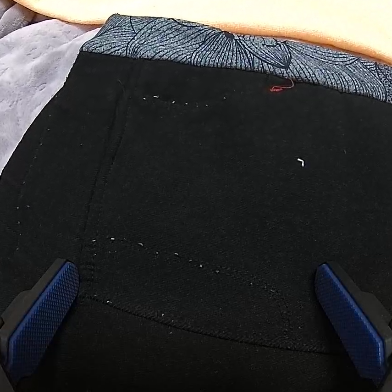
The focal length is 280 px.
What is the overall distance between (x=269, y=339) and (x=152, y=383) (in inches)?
2.11

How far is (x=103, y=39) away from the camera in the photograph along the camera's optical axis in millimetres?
183

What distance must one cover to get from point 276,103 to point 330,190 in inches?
2.35

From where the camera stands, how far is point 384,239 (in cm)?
10.9

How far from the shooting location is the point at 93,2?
0.786 feet

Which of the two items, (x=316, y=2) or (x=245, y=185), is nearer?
(x=245, y=185)

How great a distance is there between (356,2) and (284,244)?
0.964 ft

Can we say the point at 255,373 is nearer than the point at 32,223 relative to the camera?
Yes

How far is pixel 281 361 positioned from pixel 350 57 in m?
0.21

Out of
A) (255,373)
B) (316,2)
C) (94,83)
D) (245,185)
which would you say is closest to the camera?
(255,373)

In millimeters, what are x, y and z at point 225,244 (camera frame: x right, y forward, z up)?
(13, 126, -22)

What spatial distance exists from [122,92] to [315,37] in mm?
159

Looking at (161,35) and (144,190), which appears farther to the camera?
(161,35)

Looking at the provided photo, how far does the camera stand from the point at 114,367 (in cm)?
10.4

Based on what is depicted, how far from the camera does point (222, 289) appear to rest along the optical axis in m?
0.12

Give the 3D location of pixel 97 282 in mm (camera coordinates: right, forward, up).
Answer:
(-46, 123, -41)

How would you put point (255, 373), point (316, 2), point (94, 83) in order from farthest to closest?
point (316, 2) → point (94, 83) → point (255, 373)

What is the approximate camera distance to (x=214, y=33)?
0.601ft

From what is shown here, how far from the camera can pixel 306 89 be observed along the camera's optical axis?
0.15 metres

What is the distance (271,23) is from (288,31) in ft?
0.05

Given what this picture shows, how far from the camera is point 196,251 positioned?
0.415ft

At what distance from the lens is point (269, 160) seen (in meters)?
0.13

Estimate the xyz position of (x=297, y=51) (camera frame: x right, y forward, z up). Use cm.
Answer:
(7.5, 17.9, 10.5)
